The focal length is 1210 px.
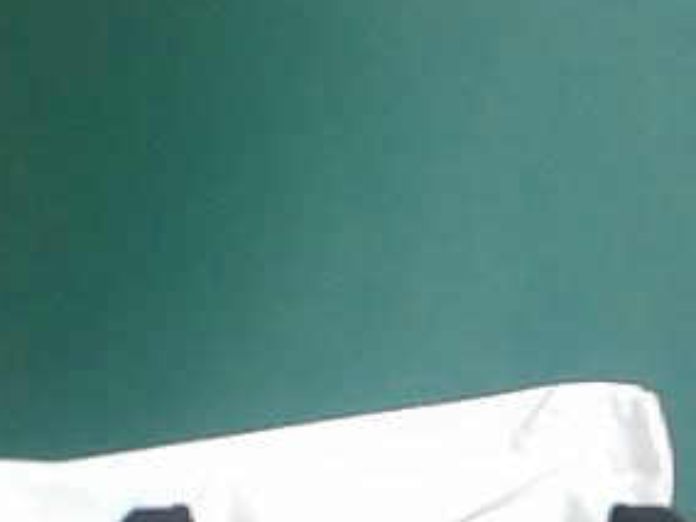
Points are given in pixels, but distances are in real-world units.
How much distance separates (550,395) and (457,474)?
48mm

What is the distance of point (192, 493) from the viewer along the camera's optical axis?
44.5 cm

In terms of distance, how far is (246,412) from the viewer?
46.1 centimetres

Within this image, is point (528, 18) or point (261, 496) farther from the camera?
point (528, 18)

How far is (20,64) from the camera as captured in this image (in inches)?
21.37

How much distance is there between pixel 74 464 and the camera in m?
0.451

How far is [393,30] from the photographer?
549 millimetres

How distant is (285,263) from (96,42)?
0.143 metres

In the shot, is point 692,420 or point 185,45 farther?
point 185,45

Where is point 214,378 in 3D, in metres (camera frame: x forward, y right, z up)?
(0.468, -0.052, -0.046)

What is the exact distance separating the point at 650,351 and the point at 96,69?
269 millimetres

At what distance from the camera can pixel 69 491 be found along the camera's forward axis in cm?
44.5

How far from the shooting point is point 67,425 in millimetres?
460

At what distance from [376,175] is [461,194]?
0.037 meters

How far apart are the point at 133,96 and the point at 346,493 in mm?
204

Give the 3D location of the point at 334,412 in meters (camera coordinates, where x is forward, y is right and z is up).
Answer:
(0.461, -0.005, -0.058)

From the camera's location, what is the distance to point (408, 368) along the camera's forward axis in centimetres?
46.9

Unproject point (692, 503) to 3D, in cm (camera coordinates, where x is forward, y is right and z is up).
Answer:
(44.0, 12.6, -8.9)

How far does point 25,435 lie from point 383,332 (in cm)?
14.1

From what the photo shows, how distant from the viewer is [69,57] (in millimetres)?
544
